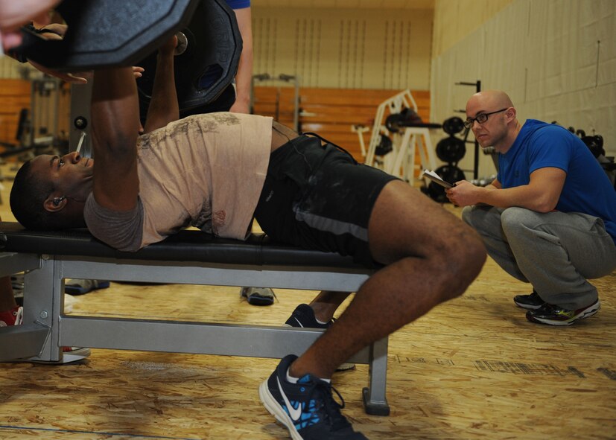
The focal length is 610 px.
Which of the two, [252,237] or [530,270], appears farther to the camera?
[530,270]

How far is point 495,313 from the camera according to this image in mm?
2471

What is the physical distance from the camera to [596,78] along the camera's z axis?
416cm

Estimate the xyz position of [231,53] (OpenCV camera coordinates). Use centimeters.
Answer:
(-23, -50, 183)

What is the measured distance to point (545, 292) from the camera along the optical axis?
234cm

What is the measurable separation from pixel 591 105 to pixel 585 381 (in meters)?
3.07

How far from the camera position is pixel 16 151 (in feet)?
23.2

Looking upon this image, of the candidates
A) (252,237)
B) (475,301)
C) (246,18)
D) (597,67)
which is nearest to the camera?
(252,237)

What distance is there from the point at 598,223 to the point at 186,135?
1659mm

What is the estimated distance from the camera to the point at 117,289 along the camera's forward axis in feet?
8.65

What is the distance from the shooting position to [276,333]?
1476mm

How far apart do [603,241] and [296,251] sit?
1446 millimetres

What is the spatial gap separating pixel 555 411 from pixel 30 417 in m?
1.21

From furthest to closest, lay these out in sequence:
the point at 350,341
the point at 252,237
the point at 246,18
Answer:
the point at 246,18, the point at 252,237, the point at 350,341

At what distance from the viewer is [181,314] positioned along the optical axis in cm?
227

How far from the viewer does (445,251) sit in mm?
1185

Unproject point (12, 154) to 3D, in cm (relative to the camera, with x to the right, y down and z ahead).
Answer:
(-346, -77, 718)

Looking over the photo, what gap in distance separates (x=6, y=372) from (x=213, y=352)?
1.95 feet

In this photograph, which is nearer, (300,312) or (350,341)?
(350,341)

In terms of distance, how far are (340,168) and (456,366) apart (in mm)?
795

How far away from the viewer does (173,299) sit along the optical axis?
2508mm

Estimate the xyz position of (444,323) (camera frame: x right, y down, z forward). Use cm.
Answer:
(51, 39, 229)

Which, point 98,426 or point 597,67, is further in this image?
point 597,67
